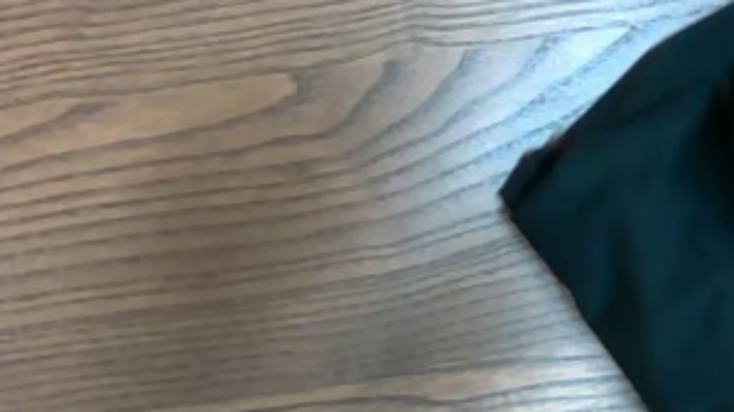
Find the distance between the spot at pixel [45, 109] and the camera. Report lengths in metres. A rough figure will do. 0.32 metres.
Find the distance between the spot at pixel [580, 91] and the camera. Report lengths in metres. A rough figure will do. 0.30 metres.
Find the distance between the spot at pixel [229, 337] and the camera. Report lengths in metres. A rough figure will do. 0.32 metres.
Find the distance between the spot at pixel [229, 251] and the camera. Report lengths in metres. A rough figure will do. 0.32 metres.
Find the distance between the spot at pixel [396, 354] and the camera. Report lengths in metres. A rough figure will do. 0.31 metres.
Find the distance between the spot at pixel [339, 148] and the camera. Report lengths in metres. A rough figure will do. 0.31 metres.
